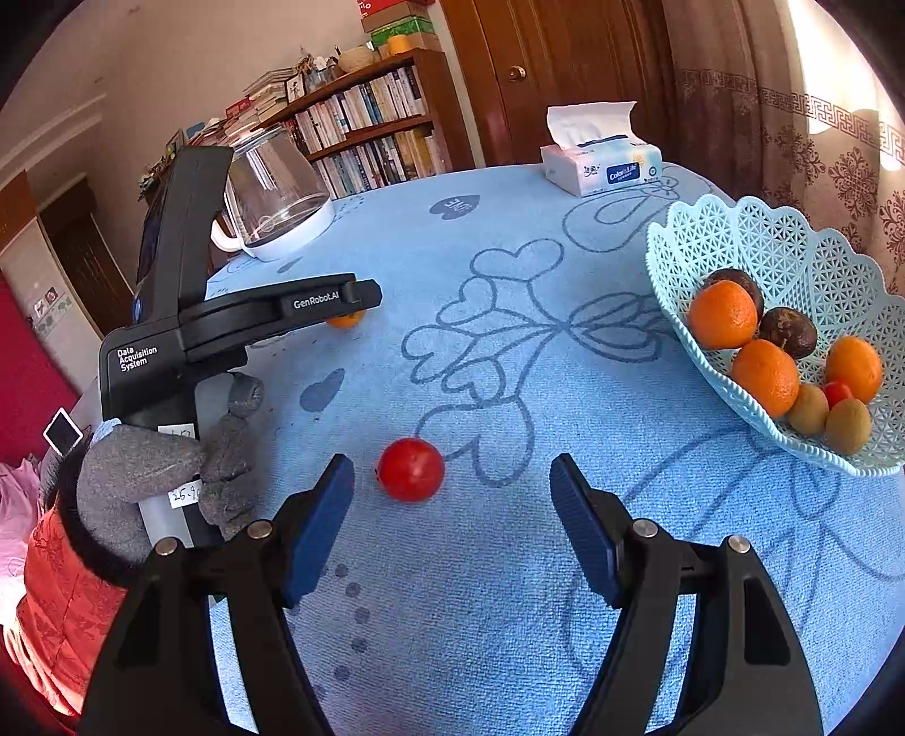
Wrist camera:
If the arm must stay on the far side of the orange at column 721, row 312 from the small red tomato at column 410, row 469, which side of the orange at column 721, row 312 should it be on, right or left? right
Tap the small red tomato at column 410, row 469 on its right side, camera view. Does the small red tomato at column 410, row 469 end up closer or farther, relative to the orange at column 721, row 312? farther
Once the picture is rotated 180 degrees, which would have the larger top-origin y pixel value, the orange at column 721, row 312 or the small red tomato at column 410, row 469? the orange
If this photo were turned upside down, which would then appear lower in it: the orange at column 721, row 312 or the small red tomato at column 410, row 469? the orange
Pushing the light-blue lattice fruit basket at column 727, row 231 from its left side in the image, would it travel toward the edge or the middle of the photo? the edge
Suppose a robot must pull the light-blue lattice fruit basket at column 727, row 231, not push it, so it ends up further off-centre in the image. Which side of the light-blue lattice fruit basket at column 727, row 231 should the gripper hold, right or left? right
